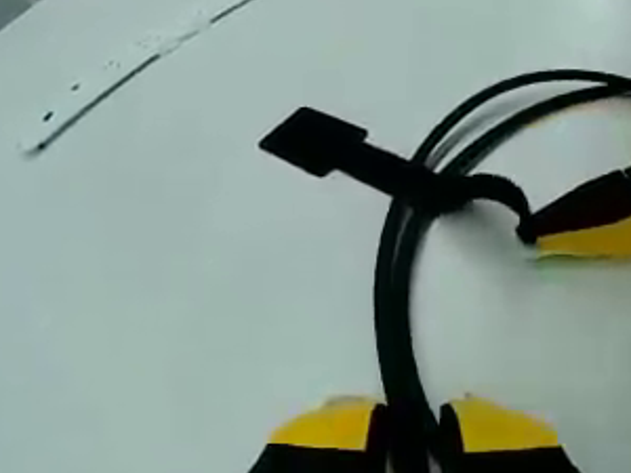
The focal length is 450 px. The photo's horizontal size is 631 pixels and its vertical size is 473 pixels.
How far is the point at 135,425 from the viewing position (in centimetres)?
14.5

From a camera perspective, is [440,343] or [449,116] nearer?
[440,343]

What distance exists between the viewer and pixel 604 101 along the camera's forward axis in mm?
186

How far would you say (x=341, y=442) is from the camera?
0.298 feet

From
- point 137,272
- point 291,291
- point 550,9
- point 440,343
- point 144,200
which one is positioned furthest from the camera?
point 550,9

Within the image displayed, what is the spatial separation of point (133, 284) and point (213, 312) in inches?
1.77

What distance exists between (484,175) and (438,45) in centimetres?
12.1

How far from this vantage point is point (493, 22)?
251 millimetres

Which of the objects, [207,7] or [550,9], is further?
[207,7]

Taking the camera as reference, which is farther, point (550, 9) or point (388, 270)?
point (550, 9)

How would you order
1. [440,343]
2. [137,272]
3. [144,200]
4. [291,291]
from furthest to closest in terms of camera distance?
[144,200] > [137,272] > [291,291] > [440,343]

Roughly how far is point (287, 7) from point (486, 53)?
172mm

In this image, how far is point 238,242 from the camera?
184 millimetres

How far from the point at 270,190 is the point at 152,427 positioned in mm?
113

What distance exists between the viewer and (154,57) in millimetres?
318

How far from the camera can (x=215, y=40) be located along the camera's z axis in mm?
309

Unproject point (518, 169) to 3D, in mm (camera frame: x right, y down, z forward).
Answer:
(86, -28, 173)

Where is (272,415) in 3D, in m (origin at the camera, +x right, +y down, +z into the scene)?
(-0.016, 0.058, 0.138)

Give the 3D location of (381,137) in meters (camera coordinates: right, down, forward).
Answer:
(0.031, -0.046, 0.203)

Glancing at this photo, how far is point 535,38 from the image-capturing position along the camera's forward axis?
0.231m

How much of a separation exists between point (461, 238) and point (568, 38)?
17.3 cm

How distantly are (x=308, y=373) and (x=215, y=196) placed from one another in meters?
0.097

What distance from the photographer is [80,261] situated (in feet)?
0.656
